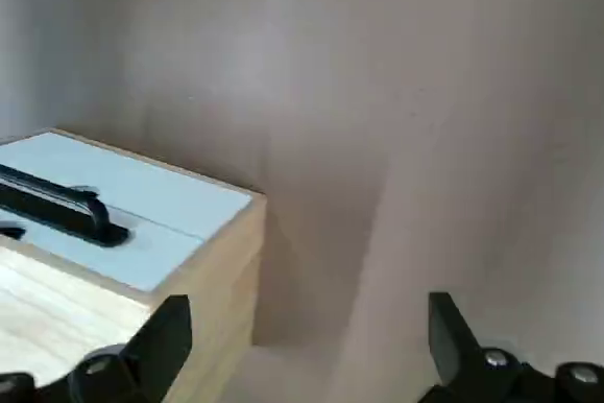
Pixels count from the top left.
Relative to my fingers, the black drawer handle near 91,226 is on my left.
